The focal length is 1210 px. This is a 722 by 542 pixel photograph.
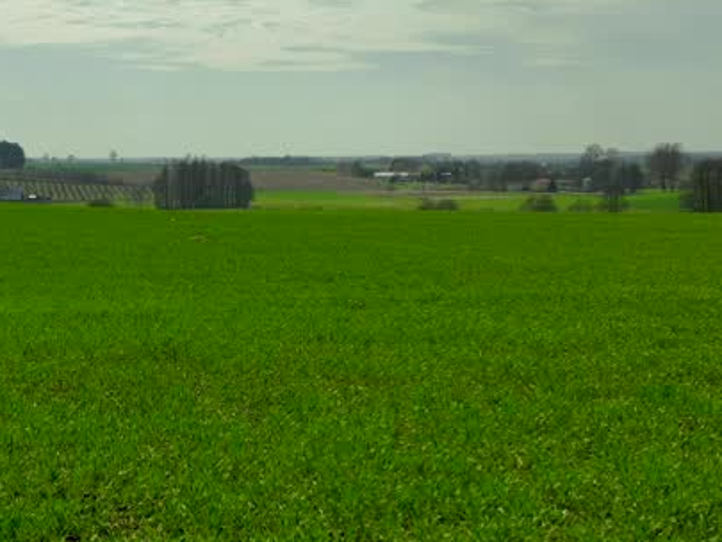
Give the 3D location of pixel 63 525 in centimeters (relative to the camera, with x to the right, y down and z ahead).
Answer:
(-278, 238, 1090)

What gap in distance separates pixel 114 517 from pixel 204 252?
139 feet

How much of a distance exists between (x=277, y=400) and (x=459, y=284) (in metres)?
21.9

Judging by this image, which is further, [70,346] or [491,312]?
[491,312]

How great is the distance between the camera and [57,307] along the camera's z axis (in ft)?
98.4

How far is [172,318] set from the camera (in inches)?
1112

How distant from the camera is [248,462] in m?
13.7

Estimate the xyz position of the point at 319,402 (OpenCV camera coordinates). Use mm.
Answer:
(-635, 1931, 17795)

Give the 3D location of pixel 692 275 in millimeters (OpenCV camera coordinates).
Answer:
(11151, 288, 44746)

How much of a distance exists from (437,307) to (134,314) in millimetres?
8039

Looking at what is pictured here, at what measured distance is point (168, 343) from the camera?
78.0 feet

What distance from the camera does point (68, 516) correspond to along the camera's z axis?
11110 mm

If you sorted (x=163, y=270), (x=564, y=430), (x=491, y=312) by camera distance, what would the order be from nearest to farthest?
(x=564, y=430) → (x=491, y=312) → (x=163, y=270)

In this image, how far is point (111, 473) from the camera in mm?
12899

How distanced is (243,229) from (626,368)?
2164 inches

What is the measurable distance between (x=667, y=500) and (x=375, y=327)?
1507 cm

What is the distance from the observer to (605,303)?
3358 cm

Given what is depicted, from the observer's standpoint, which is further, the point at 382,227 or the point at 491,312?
the point at 382,227

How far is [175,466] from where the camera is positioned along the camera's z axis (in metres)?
13.4

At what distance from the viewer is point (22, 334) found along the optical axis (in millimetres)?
24601

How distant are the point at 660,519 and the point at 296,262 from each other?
36320mm

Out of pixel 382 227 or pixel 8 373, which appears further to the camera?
pixel 382 227

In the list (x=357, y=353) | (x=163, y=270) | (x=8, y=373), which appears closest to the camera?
(x=8, y=373)
